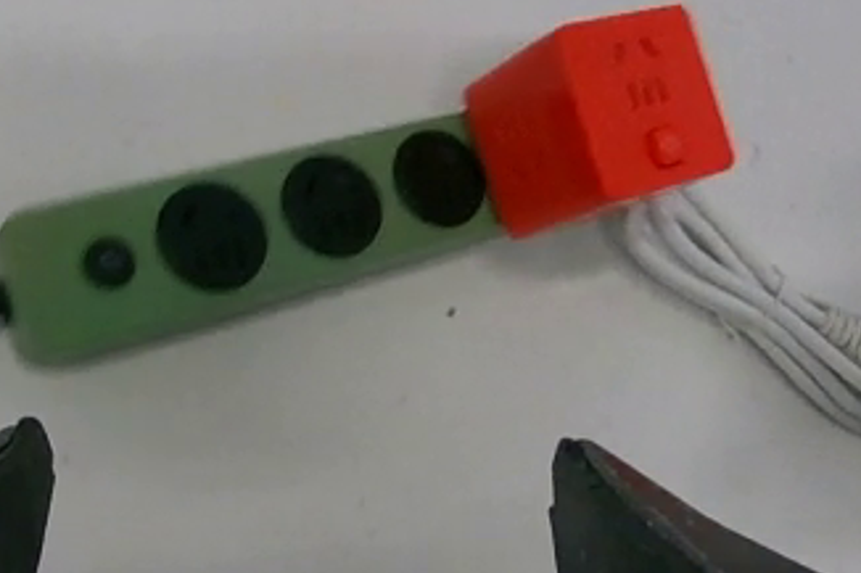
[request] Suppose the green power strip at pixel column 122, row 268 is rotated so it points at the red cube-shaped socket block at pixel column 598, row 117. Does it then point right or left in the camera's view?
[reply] Right.
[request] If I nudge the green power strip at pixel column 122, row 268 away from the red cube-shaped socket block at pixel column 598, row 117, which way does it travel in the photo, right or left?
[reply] Left.
